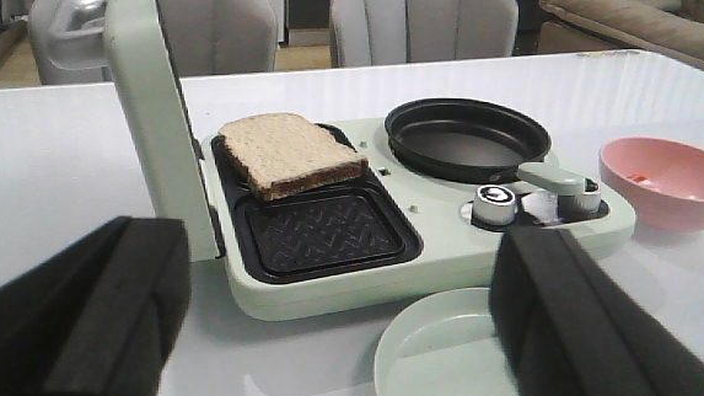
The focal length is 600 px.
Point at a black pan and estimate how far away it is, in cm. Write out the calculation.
Location: (458, 139)
Endpoints: (388, 140), (549, 140)
Size in the image = 549 - 388 = 161 px
Real size ≈ 16.6 cm
Depth = focal length * real size / size in the image = 600 * 16.6 / 161 = 61.9 cm
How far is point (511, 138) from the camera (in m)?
0.644
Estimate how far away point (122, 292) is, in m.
0.088
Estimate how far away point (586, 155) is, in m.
0.746
